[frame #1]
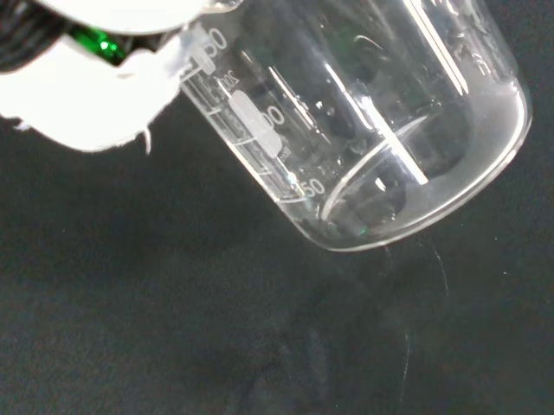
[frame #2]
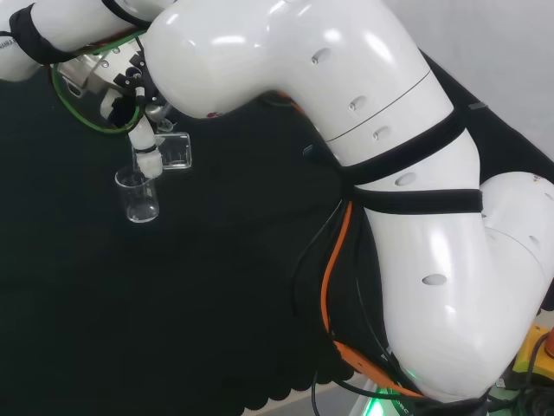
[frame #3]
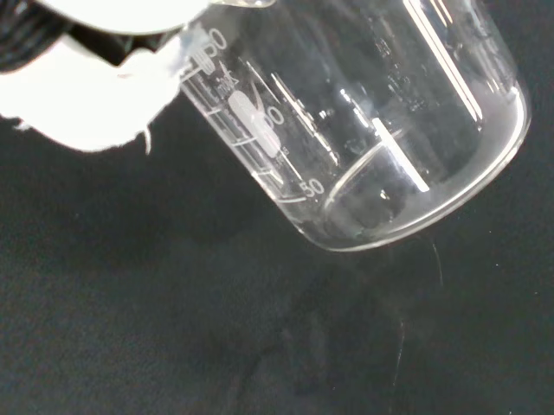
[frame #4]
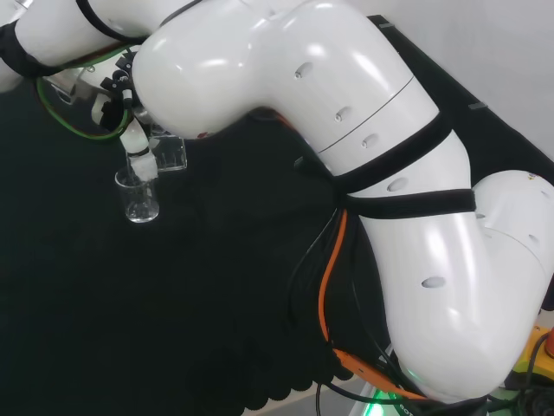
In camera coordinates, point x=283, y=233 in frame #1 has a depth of 28.2 cm.
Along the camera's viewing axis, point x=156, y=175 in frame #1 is 26.0 cm out.
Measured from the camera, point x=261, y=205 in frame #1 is 27.8 cm away.
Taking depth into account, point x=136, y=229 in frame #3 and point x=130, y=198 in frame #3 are 1.6 cm apart.
